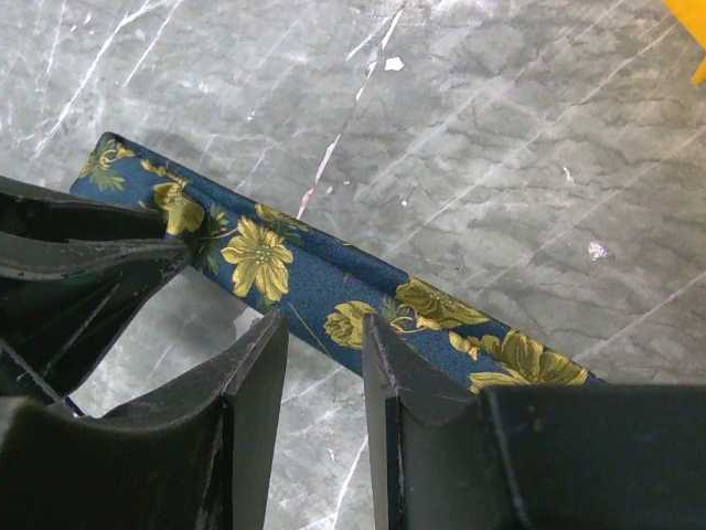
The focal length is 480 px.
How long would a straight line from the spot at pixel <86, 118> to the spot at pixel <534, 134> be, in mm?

roughly 257 millimetres

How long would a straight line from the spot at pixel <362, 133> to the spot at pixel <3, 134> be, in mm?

roughly 269 millimetres

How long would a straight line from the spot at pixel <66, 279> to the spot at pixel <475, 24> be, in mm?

roughly 182 millimetres

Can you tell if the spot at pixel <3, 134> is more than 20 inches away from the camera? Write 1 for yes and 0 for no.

0

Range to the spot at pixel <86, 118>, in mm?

roughly 286 millimetres

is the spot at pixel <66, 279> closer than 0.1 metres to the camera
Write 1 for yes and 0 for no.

0

